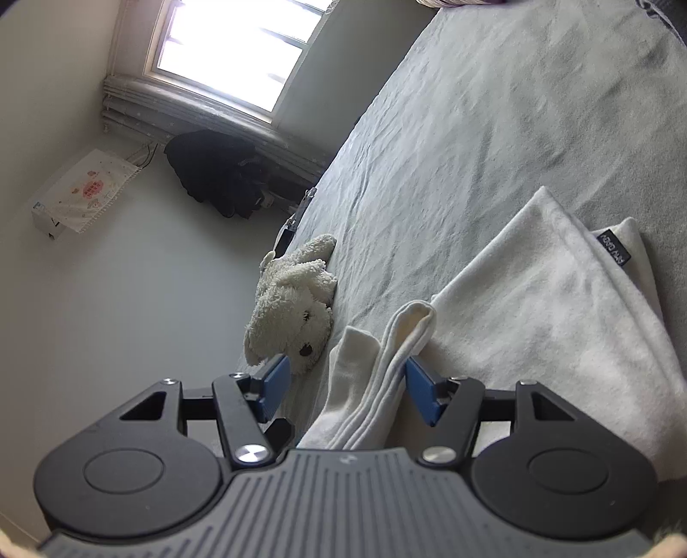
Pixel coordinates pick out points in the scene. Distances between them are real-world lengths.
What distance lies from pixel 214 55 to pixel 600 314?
291.0 centimetres

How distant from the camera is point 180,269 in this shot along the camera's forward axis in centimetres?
207.0

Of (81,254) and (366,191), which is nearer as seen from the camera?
(366,191)

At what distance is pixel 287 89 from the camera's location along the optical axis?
2069mm

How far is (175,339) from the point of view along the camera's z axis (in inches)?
72.16

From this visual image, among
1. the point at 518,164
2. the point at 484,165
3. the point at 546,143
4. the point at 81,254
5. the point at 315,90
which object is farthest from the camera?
the point at 315,90

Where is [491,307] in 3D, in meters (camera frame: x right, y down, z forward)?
(0.083, 0.013, 0.169)

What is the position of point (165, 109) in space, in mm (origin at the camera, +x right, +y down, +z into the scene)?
(-1499, -1460, 2057)

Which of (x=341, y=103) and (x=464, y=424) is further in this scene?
(x=341, y=103)

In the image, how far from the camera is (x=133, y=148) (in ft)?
7.39

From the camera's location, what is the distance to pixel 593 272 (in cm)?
10.7

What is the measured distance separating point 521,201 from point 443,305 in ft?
0.31

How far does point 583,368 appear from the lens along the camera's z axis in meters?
0.10

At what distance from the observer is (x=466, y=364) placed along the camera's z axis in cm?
16.8

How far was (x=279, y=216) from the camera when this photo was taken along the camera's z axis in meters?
2.73

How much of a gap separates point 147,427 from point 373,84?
239.5cm

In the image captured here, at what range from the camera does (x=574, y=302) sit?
0.379 feet

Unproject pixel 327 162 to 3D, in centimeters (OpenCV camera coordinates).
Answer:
(-14.6, -96.3, 239.6)

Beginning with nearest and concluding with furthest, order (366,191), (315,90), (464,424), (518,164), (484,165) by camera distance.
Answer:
1. (464,424)
2. (518,164)
3. (484,165)
4. (366,191)
5. (315,90)

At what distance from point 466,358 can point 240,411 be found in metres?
0.14

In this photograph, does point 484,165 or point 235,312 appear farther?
point 235,312

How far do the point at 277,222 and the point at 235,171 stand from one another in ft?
2.04

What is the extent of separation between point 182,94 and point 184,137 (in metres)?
0.40
